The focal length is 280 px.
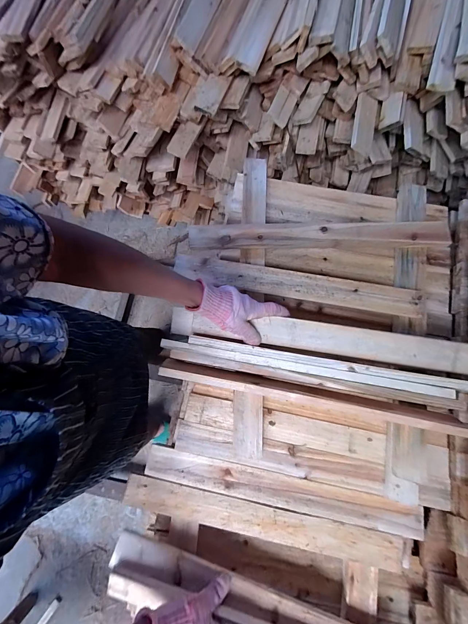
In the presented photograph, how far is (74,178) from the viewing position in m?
1.072

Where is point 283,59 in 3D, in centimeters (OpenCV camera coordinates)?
(11.6, -58.6, 65.4)

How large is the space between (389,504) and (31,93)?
132.2 cm

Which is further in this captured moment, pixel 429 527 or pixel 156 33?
pixel 156 33

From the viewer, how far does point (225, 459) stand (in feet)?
1.699

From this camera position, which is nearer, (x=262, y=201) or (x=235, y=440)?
(x=235, y=440)

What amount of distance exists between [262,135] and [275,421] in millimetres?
705

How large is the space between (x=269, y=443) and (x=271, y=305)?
25.9 cm

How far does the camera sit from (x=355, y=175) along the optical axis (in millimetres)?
823

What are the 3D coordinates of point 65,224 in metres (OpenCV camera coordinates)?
(-0.209, -0.109, 0.349)

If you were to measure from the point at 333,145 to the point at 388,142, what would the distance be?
140 mm

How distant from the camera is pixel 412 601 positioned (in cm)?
49.7

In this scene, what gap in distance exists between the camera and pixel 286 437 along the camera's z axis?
53.1 cm

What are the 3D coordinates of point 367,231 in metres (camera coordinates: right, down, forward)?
(0.280, -0.168, 0.590)

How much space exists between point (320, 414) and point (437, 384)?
20.2cm

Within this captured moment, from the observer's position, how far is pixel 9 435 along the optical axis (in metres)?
0.234

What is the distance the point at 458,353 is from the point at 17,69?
3.871 feet

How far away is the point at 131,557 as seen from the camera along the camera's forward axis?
0.477 meters

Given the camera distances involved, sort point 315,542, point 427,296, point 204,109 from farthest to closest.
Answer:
1. point 204,109
2. point 427,296
3. point 315,542

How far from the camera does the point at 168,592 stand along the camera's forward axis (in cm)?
45.0

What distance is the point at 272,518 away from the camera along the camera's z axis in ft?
1.608

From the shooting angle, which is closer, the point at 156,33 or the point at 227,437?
the point at 227,437

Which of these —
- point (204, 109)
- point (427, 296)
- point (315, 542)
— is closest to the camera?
point (315, 542)
